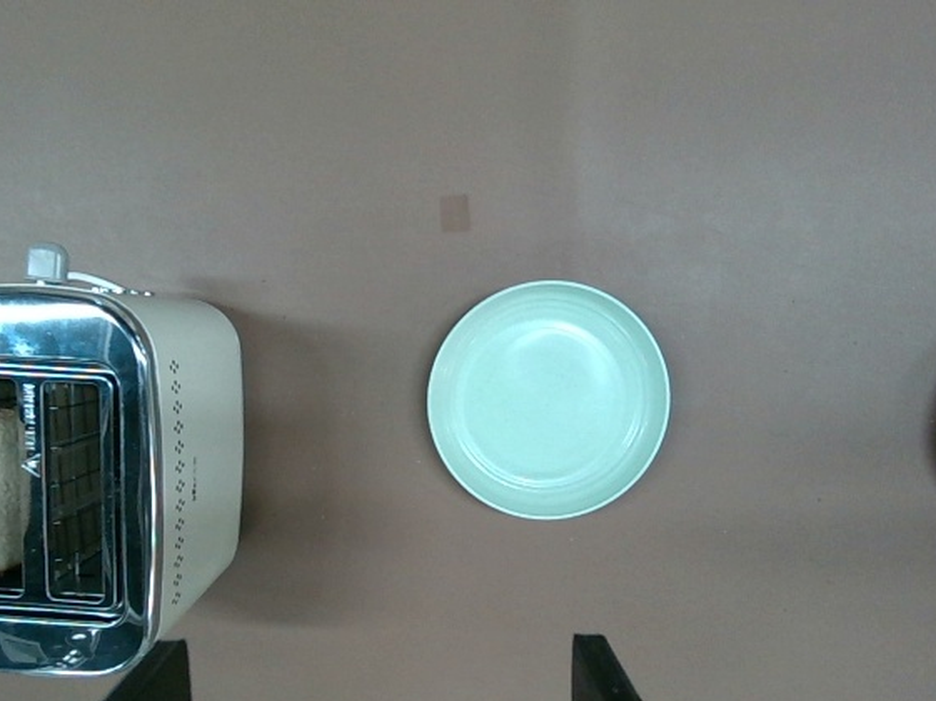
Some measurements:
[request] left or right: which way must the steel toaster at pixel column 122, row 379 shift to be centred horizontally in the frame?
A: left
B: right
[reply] B
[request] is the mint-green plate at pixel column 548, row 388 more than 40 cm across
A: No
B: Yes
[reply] A
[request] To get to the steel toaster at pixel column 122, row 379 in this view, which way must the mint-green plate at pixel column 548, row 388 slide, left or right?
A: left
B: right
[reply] A
